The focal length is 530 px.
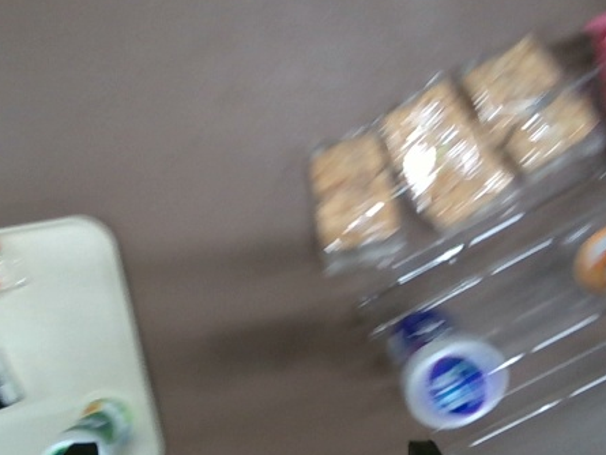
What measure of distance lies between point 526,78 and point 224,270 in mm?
303

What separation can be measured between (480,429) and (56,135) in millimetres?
487

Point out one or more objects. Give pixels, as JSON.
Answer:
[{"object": "green gum", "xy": [90, 433]}]

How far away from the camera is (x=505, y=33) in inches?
18.06

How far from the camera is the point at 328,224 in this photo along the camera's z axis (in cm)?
43.0

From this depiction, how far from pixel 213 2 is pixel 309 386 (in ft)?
1.17

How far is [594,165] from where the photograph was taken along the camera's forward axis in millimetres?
468

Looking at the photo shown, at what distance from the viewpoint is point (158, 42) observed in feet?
1.50

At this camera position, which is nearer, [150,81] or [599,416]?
[150,81]

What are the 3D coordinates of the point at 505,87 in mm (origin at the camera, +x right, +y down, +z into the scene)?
(163, -112, 432)

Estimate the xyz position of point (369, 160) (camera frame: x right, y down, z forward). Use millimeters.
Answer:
(55, -55, 439)

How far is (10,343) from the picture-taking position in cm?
49.2

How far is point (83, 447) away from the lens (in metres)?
0.13

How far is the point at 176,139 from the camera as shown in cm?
47.0

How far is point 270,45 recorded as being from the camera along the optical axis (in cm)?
45.9

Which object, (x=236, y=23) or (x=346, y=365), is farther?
(x=346, y=365)

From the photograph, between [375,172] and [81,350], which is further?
[81,350]

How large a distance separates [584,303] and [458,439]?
17.9 cm
